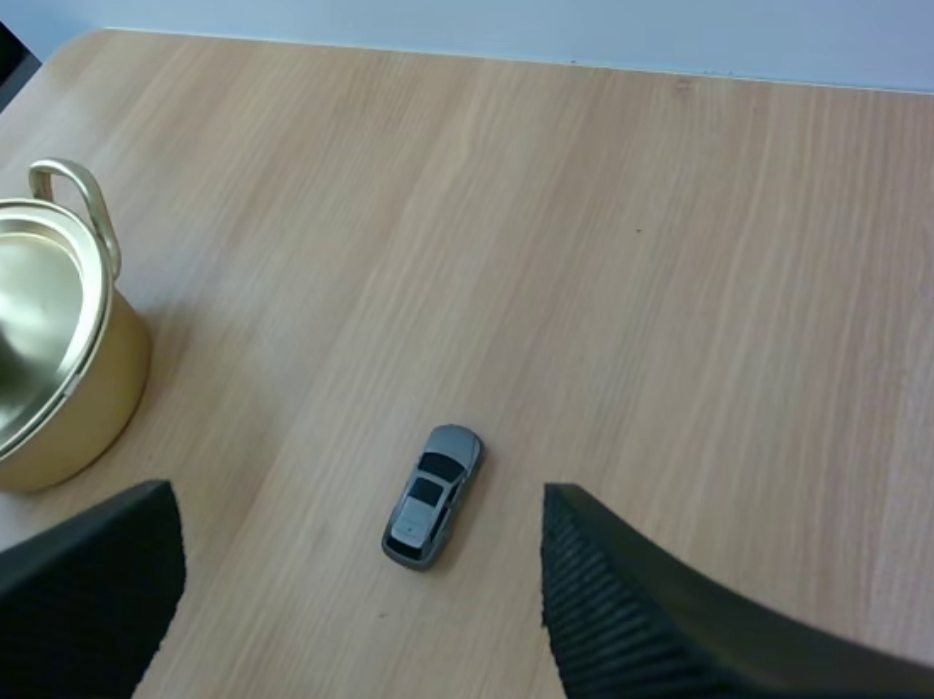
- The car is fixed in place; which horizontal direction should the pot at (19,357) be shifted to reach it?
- Right.
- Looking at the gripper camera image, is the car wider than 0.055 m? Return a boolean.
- False
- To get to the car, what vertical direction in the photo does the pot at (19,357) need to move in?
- Down.
